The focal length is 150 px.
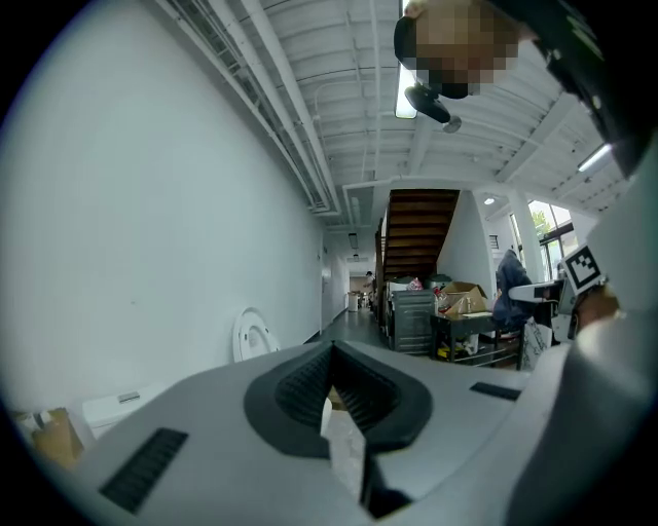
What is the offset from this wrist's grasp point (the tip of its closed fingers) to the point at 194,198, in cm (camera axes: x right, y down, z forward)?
(-73.8, -41.6, 54.0)

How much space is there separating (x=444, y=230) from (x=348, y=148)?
7.636 ft

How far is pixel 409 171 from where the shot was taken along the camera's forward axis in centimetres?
175.4

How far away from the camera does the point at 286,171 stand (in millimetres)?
1687

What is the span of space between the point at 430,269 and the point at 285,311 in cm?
328.7

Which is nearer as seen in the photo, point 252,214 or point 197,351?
point 197,351

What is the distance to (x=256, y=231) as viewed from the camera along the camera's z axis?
1.206 metres

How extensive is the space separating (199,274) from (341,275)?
401.3cm

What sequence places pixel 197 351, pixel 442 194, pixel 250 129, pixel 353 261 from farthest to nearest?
pixel 353 261 > pixel 442 194 > pixel 250 129 > pixel 197 351

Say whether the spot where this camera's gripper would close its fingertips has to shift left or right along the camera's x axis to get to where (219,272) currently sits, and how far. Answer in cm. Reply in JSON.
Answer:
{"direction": "left", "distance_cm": 68.1}

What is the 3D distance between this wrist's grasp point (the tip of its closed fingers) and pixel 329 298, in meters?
3.651

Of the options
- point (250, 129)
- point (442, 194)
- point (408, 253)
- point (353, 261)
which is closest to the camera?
point (250, 129)

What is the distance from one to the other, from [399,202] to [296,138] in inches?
76.45

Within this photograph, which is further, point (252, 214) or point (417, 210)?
point (417, 210)

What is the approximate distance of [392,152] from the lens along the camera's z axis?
1.637 meters

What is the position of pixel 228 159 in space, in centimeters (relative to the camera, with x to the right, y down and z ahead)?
(-70.3, -74.3, 85.2)

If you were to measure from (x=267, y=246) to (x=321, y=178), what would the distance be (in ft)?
3.638

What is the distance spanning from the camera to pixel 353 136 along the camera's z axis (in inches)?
56.99

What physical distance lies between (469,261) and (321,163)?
263.2 centimetres

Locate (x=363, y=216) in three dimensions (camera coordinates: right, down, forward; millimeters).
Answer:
(732, -1026, 3122)

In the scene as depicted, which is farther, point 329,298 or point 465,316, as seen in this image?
point 329,298

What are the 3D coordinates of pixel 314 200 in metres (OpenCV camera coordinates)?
(-0.226, -1.000, 2.292)

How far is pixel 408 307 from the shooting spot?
1681 millimetres

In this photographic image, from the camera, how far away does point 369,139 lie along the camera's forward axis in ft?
4.833

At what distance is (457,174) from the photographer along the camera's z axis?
5.469 feet

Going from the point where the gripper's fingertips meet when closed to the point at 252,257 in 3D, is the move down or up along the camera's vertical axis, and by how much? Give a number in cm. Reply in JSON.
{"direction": "up", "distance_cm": 11.4}

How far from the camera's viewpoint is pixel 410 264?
328.8 centimetres
